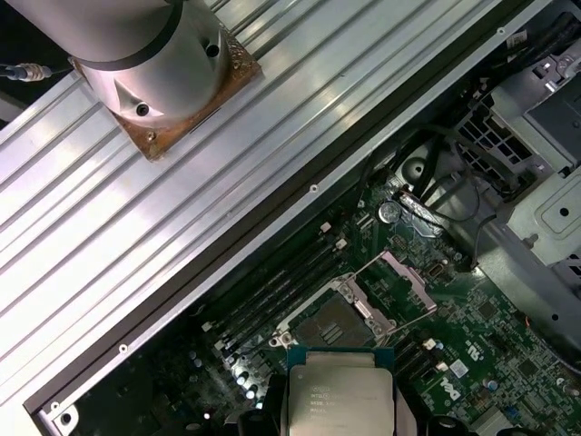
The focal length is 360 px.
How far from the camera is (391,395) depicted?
0.13 metres

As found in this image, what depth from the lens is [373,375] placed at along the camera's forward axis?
0.436ft

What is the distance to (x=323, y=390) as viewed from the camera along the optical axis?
132mm

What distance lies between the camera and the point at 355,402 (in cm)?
12.8

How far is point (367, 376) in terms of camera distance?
0.13 m

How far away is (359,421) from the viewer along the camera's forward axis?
0.12 m

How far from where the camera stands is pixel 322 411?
0.13 metres

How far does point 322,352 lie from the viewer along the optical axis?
0.477 feet

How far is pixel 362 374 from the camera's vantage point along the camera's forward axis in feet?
0.44
